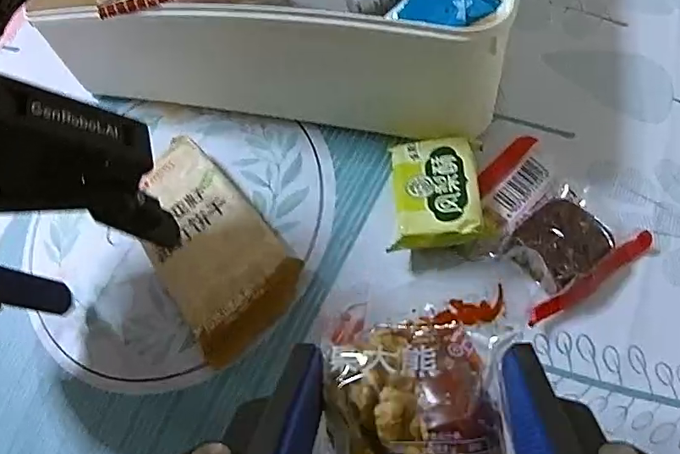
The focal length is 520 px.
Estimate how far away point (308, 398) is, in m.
0.098
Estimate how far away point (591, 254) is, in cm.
21.8
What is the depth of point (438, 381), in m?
0.112
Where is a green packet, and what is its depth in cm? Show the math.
Location: (436, 194)
Endpoints: (392, 197), (479, 190)
Apparent size = √((479 − 392)² + (197 − 190)²) = 87 px
Actual size ≈ 4.0 cm
Depth = focal length × actual size / apparent size = 520 × 4.0 / 87 = 23.9 cm
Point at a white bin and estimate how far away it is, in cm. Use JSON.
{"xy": [284, 54], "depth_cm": 23.2}
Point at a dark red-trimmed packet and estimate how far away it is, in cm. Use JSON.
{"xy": [559, 240], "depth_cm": 22.4}
